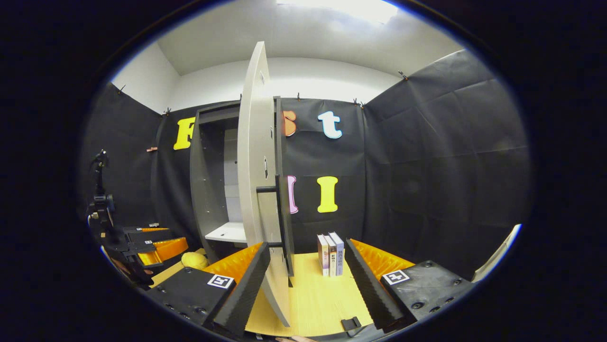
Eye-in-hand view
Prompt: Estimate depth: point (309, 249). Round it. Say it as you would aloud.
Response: one hundred ten centimetres

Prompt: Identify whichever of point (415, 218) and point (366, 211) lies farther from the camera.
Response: point (366, 211)

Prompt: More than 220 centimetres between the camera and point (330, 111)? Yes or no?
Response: no

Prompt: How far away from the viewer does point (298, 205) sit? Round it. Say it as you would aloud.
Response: one hundred ten centimetres

